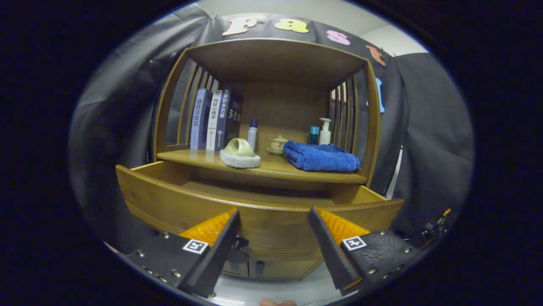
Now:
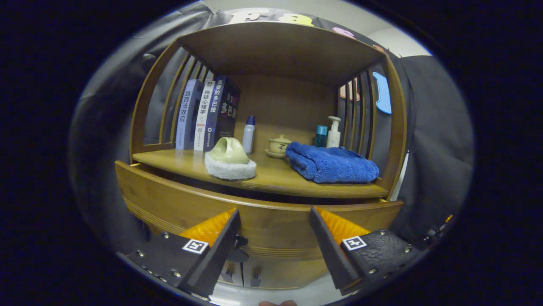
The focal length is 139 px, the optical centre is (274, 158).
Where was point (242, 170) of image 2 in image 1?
[250, 161]
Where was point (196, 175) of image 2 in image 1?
[213, 166]
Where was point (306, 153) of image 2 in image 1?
[297, 148]
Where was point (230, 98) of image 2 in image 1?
[235, 105]
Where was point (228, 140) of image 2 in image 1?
[239, 140]
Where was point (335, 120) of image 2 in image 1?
[325, 121]
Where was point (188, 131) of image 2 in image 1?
[200, 134]
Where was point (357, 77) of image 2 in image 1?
[345, 82]
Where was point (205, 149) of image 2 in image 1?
[217, 149]
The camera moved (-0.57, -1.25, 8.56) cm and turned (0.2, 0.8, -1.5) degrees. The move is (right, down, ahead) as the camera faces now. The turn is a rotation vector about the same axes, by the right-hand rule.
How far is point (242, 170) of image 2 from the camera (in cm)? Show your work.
Match in image 1: (250, 161)
Lens distortion: small
With the camera's turn undone = (250, 161) rotated by (-0.2, -0.8, 1.5) degrees = (248, 161)
Disparity in y = 161 − 170 = -9 px, too small to triangulate
Estimated depth ≈ 19.3 cm
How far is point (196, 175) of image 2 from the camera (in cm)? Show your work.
Match in image 1: (213, 166)
Lens distortion: too large to triangulate
Estimated depth ≈ 18.7 cm
